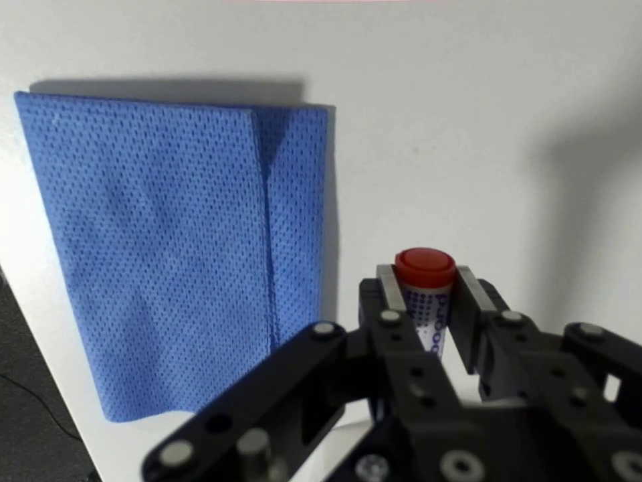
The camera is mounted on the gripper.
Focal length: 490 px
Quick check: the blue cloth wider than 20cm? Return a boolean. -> false
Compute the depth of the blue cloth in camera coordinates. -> Somewhere near 24.0cm.
